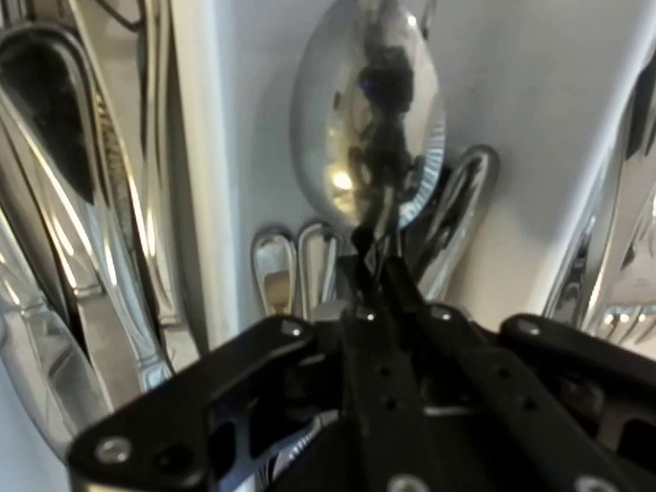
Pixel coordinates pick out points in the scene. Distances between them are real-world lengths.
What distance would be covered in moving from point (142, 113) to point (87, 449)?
86mm

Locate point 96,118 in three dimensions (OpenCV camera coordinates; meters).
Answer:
(-0.060, -0.033, 0.133)

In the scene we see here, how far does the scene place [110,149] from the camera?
0.138 m

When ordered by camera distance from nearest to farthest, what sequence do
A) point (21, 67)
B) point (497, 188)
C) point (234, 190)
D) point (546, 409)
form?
point (546, 409), point (21, 67), point (234, 190), point (497, 188)

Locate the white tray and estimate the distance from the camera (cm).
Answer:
(207, 177), 13.9 cm

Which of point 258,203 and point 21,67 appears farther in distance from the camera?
point 258,203

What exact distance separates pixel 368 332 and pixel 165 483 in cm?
5.5

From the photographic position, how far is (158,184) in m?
0.147

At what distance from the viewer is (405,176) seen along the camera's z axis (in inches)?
6.16

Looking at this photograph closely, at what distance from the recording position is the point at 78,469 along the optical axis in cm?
7.6

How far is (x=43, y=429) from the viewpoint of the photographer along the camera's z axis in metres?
0.203

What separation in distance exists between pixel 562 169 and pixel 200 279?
120mm

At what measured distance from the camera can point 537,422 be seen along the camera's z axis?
0.087 metres

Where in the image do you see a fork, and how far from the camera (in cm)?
[643,283], 21.1 cm

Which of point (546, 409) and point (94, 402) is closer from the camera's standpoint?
point (546, 409)

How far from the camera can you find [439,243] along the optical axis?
18.7 centimetres

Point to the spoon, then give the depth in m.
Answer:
(346, 121), 0.149 m

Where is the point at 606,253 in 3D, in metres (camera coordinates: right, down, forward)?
(0.097, 0.003, 0.197)

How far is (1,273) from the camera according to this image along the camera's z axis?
0.156 metres

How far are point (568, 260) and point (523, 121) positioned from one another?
60 millimetres
